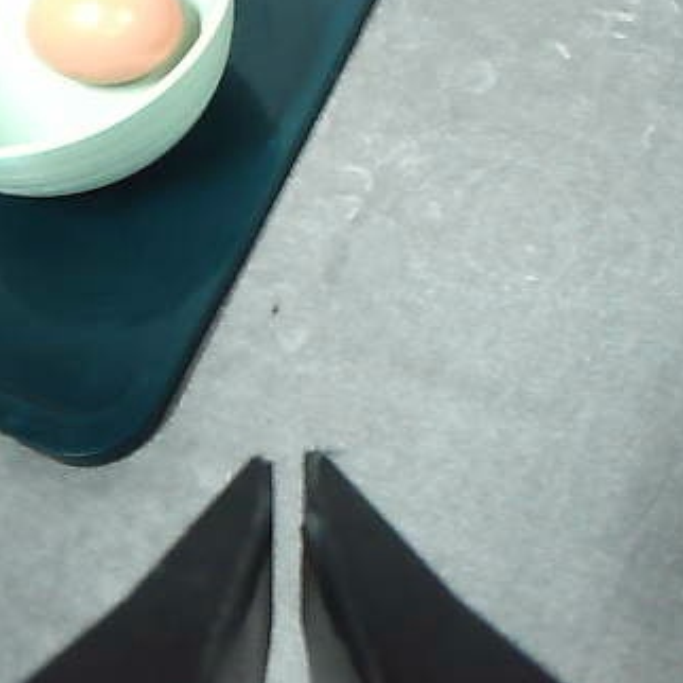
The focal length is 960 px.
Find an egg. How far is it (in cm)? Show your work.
Pixel: (104, 24)
Endpoints: (26, 24), (189, 24)
Size in pixels = 189 - 26 = 163 px
Physical size ≈ 6.0 cm
Depth = focal length * physical size / size in pixels = 960 * 6.0 / 163 = 35.3 cm
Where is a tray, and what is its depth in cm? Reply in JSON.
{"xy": [47, 321], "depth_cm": 32.4}
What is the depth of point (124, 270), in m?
0.331
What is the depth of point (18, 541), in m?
0.291
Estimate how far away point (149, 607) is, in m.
0.086
